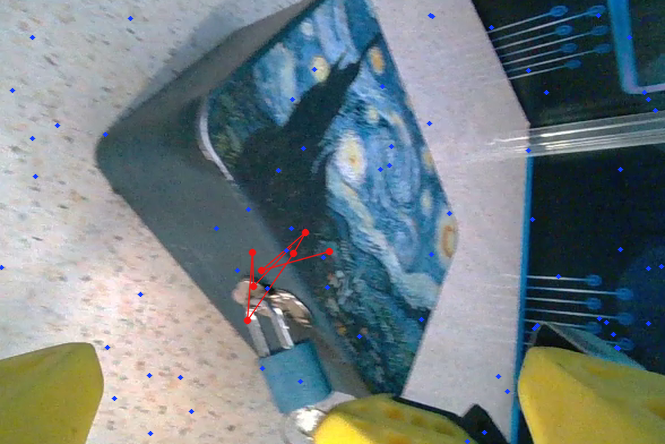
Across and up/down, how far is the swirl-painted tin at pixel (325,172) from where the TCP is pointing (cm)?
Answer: Right 0.6 centimeters, up 0.5 centimeters.
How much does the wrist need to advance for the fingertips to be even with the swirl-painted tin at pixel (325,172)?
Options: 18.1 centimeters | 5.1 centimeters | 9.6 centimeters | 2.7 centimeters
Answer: 9.6 centimeters
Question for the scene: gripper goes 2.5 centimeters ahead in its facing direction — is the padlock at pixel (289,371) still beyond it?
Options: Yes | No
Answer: Yes
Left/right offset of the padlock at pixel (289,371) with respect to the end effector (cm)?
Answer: Left 0.8 centimeters.
